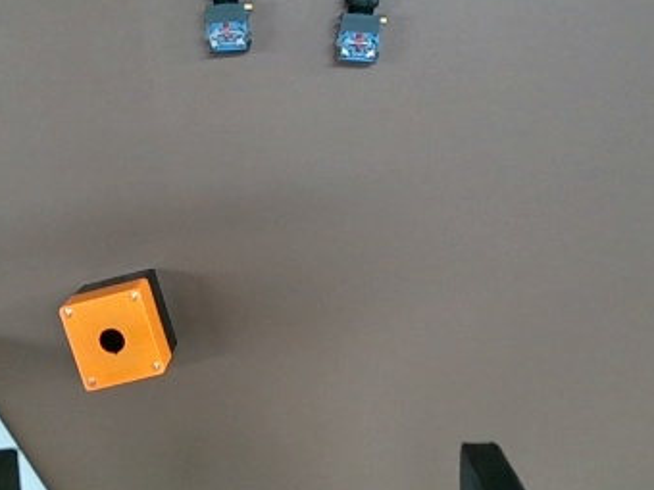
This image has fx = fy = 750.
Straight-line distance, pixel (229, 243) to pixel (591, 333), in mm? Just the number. 338
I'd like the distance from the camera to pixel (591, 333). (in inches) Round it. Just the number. 27
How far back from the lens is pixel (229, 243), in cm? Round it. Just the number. 67
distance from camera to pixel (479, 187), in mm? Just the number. 659
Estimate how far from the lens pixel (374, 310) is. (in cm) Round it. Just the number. 69
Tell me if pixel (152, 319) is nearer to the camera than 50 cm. no
